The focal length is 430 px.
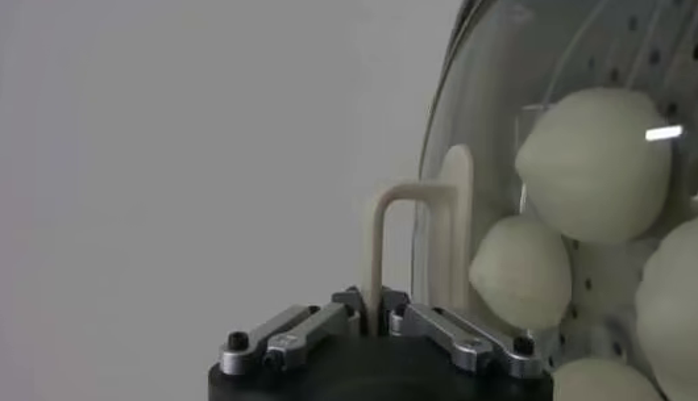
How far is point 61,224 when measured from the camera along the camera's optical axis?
475 millimetres

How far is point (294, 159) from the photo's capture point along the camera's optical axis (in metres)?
0.49

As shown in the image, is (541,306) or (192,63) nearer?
(541,306)

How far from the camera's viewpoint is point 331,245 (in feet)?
1.63

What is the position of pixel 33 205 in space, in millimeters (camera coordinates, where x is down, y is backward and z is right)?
(6, -470, -343)

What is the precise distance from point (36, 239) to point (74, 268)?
0.05 m

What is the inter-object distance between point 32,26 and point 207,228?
0.28m

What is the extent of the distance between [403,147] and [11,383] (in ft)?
1.67

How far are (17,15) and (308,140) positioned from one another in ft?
1.10

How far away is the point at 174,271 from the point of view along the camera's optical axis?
19.36 inches

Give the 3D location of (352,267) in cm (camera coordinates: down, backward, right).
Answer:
(7.7, -50.1, 0.4)

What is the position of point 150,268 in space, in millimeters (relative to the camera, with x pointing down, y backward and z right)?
(77, -490, -223)

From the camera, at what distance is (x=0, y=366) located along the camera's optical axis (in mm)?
480

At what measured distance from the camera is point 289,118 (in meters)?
0.48

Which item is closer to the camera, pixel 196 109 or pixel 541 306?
pixel 541 306

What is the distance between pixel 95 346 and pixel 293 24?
0.42 meters

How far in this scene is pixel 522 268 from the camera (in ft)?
0.85

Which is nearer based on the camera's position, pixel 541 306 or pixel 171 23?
pixel 541 306

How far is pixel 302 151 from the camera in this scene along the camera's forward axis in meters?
0.49

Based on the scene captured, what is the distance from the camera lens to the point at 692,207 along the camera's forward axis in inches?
7.09

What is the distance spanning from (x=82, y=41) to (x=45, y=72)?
52mm
